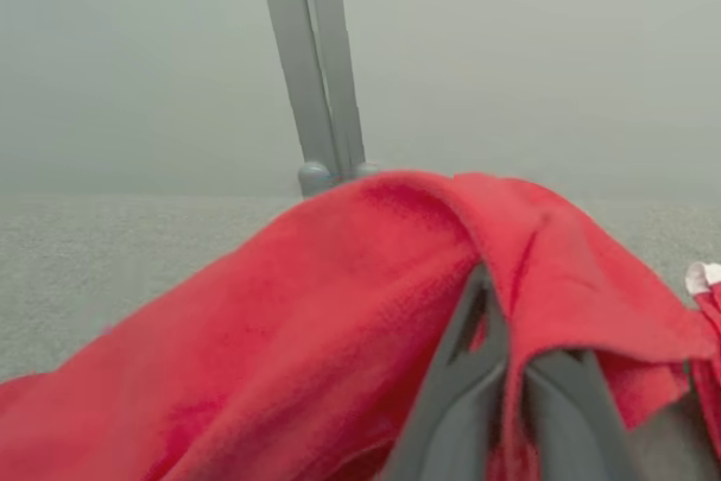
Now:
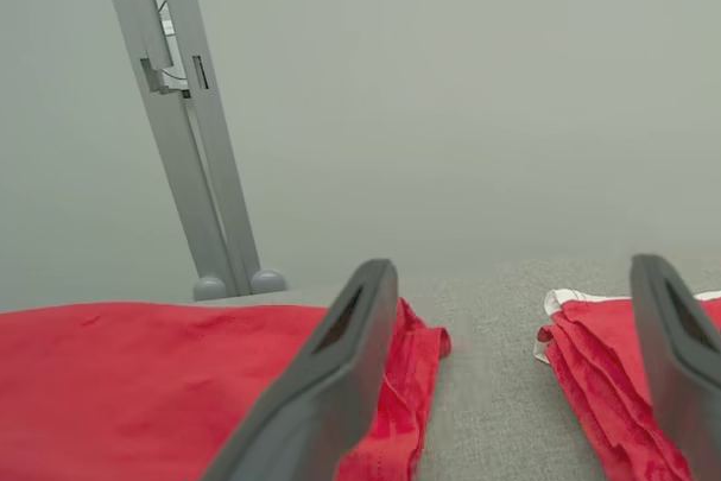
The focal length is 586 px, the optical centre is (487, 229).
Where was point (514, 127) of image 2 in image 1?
[663, 36]
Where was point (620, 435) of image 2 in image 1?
out of view
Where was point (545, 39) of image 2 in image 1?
out of view
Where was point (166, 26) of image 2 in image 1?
out of view
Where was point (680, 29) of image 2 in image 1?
out of view
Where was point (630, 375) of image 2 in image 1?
out of view
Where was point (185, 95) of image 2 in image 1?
out of view
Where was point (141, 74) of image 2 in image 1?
out of view
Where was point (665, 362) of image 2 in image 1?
on the gripper
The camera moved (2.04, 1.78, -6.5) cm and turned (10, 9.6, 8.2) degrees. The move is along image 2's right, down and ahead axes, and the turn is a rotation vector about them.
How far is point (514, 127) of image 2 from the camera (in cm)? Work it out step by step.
Same point in image 1: (663, 36)
Lens distortion: small
Corrected for the turn = (663, 36) rotated by (-10, -9.6, -8.2) degrees = (535, 134)
Parallax in x = 535 - 514 = 21 px
Pixels from centre = 535 - 487 = 48 px
Depth = (focal length * move right - pixels from centre * move ahead) / parallax = (586 * 2.04 - 48 * (-6.5)) / 21 = (1195.44 - (-312)) / 21 = 1507.44 / 21 = 71.8 cm
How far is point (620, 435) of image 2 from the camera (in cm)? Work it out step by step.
Same point in image 1: out of view, so can't triangulate
Depth ~ 25.2 cm
